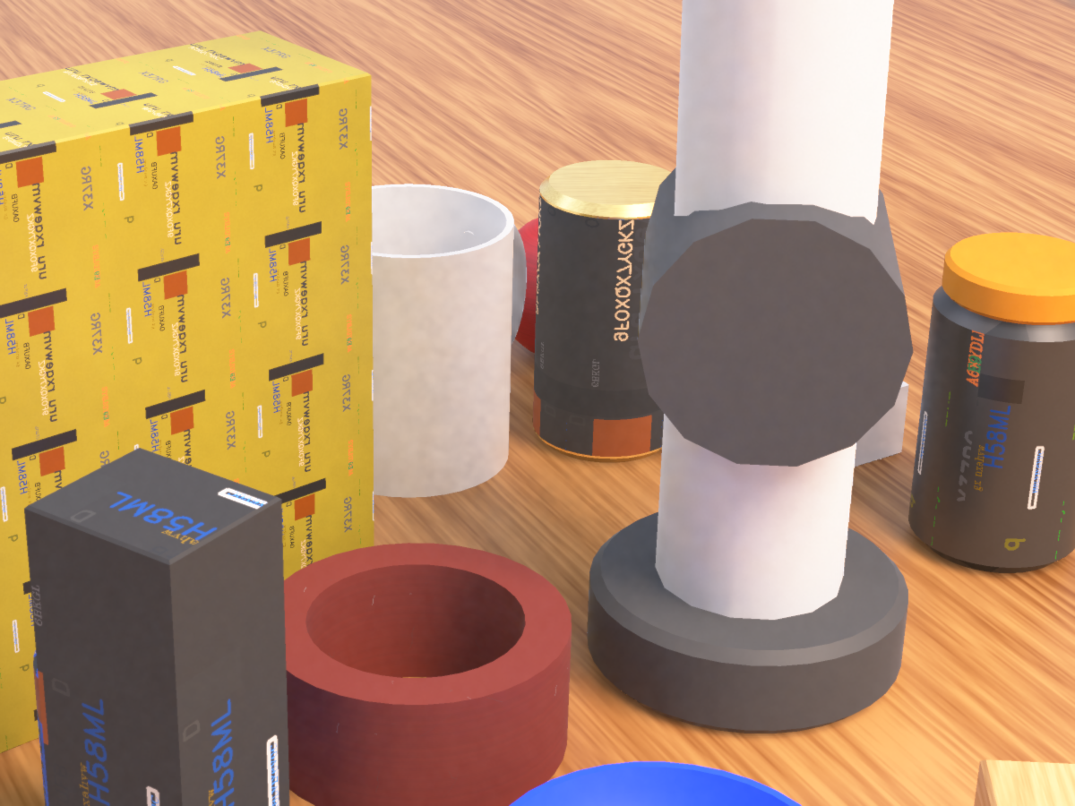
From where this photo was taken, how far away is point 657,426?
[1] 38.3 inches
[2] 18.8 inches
1
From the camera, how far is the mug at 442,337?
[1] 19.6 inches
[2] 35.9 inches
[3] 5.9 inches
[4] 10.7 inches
2
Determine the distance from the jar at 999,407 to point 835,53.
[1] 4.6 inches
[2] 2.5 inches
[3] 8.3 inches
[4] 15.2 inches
3
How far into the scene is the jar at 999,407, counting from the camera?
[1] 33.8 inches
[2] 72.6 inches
1
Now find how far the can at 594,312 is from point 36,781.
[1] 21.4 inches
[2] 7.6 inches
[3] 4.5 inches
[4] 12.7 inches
4
